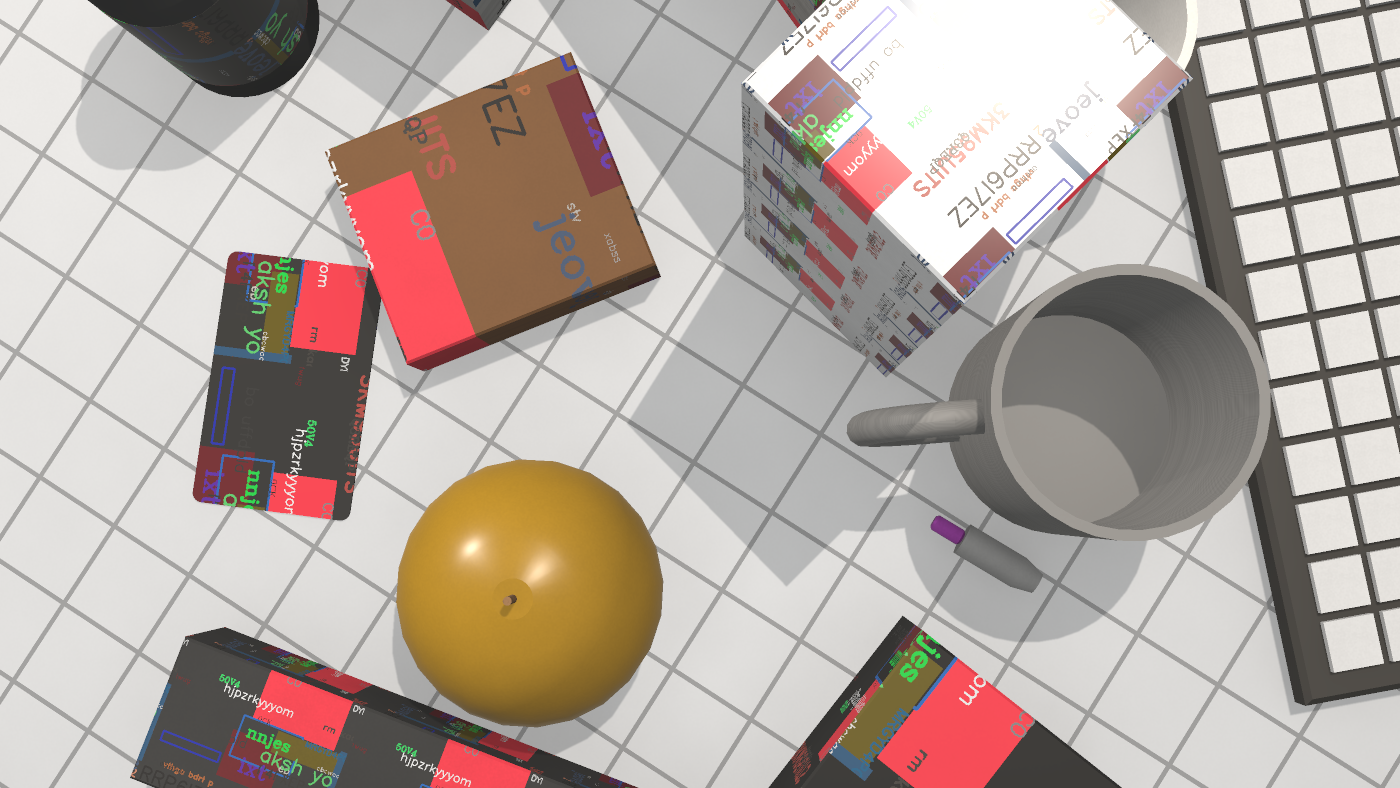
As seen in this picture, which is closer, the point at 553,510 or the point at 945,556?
the point at 553,510

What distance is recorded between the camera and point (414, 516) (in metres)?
0.532

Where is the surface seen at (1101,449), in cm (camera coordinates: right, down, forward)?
(13.2, 1.8, 52.3)

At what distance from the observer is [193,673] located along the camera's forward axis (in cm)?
49.2

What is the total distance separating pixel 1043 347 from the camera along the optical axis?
0.526 m

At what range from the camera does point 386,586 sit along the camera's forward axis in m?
0.531

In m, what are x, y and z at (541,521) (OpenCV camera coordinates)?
(-0.046, 0.037, 0.461)

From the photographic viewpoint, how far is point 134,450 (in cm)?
53.7

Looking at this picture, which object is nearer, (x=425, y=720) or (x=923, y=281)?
(x=923, y=281)

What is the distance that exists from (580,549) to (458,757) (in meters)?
0.082

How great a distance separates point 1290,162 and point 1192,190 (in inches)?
1.24

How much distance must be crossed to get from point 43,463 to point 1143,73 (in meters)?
0.386

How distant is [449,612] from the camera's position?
45.8 cm

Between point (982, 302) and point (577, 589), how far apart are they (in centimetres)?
17.3

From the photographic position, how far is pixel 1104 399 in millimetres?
524

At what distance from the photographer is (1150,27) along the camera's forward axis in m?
0.482

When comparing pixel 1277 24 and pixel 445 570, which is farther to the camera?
pixel 1277 24
